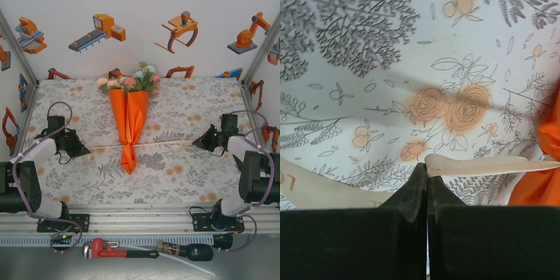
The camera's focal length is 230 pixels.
What's the range from the camera to point [407, 205]?

82 mm.

dist point [489, 72] to point [407, 205]?

134 mm.

Compute the depth of point [286, 172] in camera coordinates.

139 mm.

What's the depth to point [489, 72]?

176 mm.

Calculate the distance from point [306, 161] to point [333, 15].

85 mm.

If I drew a straight line from point [298, 266] to point [286, 172], how long would it be?

128 mm.

